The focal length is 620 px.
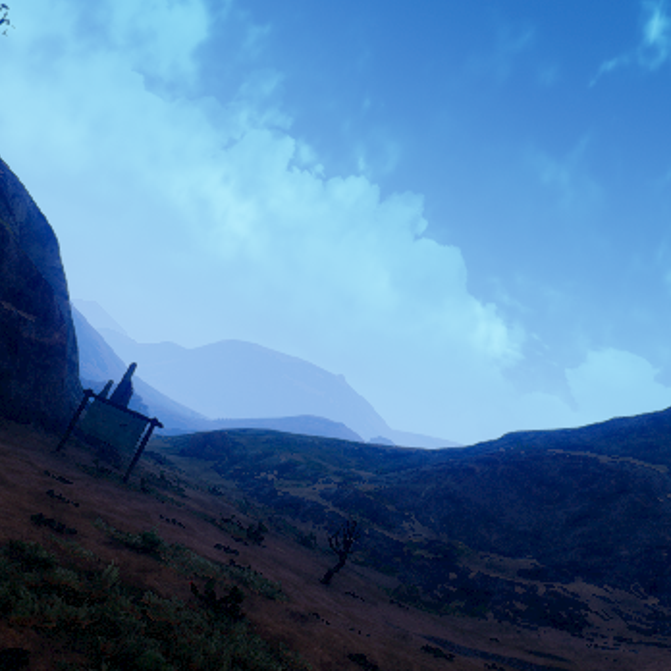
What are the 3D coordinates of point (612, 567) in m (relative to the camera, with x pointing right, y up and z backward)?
(12.10, -9.69, -28.96)

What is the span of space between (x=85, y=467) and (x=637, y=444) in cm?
4095

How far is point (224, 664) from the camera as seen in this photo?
24.9 ft

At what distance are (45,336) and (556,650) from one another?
22219 millimetres

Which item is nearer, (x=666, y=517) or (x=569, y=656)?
(x=569, y=656)

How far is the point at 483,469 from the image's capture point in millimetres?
41010

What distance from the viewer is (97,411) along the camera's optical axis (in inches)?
895

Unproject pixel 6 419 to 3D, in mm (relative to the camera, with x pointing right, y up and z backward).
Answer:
(-11720, -2694, -23179)

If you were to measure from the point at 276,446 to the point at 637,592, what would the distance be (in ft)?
122

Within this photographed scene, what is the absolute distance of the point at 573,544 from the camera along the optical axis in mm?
32674

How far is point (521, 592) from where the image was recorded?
26.3m

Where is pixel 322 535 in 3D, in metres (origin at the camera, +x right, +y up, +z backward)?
(-0.58, -9.48, -33.19)

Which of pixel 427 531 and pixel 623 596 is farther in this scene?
pixel 427 531

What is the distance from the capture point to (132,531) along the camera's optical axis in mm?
14180

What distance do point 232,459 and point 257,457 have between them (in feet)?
6.63

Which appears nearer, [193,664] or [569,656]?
[193,664]

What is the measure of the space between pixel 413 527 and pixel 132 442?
18.9m

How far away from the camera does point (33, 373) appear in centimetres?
2617

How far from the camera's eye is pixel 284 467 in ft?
162

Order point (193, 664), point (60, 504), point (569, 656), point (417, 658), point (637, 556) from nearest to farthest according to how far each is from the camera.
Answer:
point (193, 664), point (60, 504), point (417, 658), point (569, 656), point (637, 556)

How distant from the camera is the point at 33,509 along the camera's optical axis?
1185cm

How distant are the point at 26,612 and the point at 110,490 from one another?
12.5m

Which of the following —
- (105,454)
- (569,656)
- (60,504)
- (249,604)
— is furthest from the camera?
(105,454)
